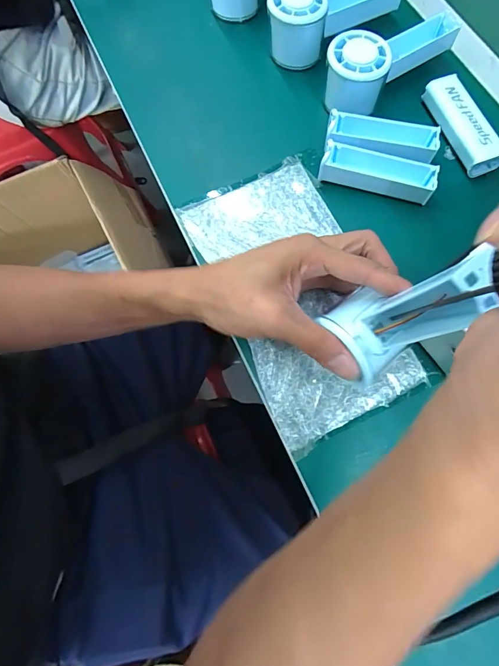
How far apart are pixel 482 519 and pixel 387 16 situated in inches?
19.23

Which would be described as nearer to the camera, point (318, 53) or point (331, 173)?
point (331, 173)

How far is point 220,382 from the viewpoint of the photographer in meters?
0.981

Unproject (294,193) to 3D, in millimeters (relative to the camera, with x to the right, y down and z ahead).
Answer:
(44, -131, 329)

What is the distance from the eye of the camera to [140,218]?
80.2 centimetres

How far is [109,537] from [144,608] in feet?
0.240

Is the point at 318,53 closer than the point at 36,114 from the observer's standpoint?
Yes

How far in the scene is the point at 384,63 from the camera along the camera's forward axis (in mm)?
286

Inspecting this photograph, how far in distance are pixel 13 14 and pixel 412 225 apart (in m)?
0.652

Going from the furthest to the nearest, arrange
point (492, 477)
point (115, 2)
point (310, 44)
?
point (115, 2) → point (310, 44) → point (492, 477)

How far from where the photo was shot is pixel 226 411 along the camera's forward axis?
741 millimetres

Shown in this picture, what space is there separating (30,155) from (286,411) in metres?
0.768

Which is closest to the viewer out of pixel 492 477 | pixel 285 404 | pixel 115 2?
pixel 492 477

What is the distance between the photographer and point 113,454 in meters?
0.440

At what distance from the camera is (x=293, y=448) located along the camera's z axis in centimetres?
29.4

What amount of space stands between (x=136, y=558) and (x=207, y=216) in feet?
1.116

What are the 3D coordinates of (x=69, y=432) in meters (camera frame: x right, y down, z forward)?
(-0.177, 0.094, 0.436)

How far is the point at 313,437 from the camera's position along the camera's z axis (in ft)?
0.960

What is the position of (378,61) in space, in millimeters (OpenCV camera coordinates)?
(115, -240, 286)

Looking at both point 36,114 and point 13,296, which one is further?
point 36,114

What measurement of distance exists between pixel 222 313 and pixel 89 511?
282 millimetres

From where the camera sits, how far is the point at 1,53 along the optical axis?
55.8cm

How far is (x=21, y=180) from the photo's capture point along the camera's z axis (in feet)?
2.412
